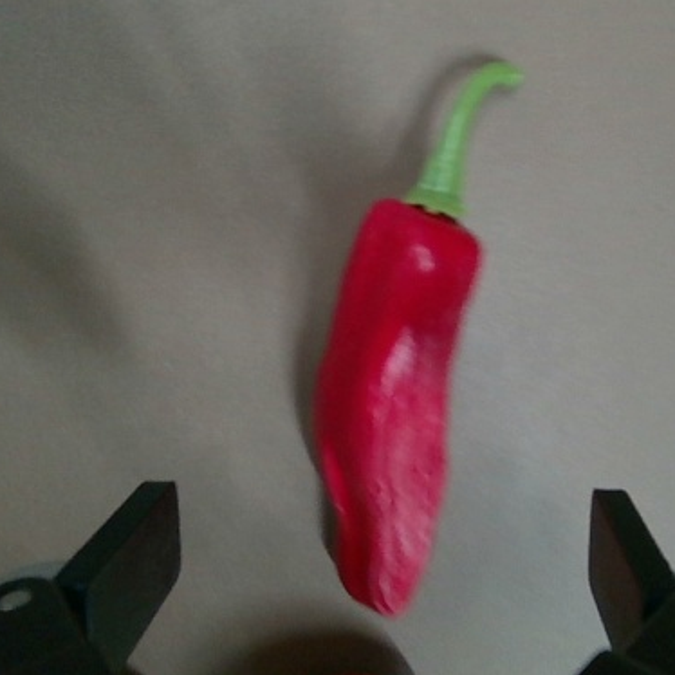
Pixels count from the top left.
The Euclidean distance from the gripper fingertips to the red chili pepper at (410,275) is 6 centimeters.
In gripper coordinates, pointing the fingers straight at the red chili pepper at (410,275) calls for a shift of 1 centimeter to the right and 6 centimeters up.
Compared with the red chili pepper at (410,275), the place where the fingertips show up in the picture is lower.
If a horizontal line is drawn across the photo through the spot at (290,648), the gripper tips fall above it.
